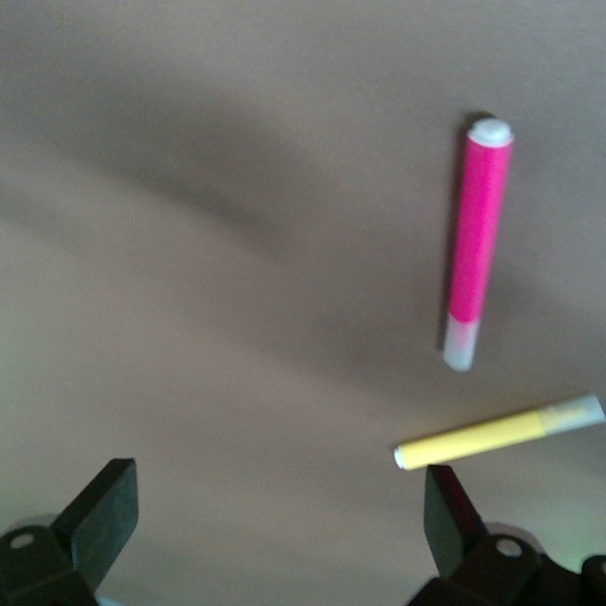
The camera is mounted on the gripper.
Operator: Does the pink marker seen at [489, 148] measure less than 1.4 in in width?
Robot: yep
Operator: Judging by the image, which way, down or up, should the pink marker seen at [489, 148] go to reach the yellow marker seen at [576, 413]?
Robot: down
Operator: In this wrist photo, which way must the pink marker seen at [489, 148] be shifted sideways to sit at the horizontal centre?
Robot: left
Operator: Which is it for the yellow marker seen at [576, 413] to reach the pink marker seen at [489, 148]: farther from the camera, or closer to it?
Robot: closer
